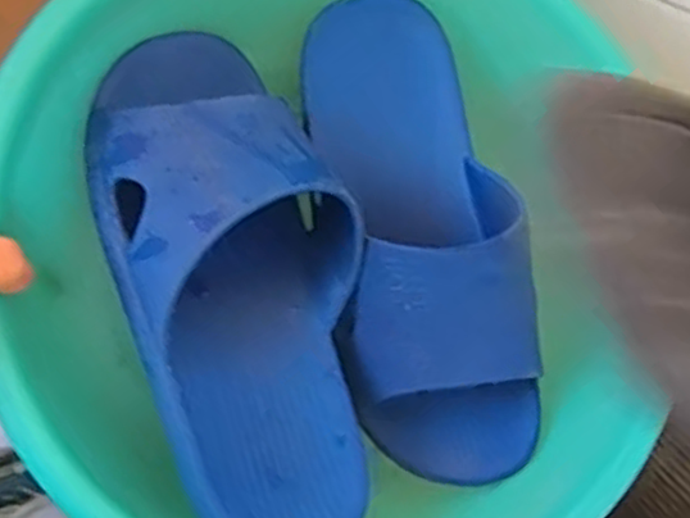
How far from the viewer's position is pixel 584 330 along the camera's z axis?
453 millimetres

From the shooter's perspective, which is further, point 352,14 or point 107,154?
point 352,14

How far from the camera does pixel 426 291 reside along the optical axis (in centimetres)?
41.7

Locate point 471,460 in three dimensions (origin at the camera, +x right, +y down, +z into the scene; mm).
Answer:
(68, 109, 451)

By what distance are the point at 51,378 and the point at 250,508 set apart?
10.4 centimetres

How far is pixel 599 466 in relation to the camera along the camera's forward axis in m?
0.41

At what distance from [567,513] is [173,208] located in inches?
9.26

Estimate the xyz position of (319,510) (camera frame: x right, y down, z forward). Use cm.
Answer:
(-1.1, 11.4, 38.2)

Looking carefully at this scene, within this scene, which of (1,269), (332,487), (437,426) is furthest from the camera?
(437,426)

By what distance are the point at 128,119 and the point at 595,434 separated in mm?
278

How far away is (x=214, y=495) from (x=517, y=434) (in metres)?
0.17

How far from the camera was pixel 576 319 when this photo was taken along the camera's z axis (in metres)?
0.46

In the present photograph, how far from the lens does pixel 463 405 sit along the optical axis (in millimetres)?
443

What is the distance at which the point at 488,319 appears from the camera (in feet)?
1.37

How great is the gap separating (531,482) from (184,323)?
19.7cm

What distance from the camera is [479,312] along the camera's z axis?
1.370ft

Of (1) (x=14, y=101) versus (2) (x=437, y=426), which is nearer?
(1) (x=14, y=101)

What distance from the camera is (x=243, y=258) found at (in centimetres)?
43.1

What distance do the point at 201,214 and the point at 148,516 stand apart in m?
0.14

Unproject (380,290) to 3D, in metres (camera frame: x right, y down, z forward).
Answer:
(0.018, 0.016, 0.420)

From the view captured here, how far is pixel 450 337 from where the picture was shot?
423 mm

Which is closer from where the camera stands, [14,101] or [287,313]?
[14,101]

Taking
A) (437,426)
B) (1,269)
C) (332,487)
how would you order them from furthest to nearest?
(437,426), (332,487), (1,269)
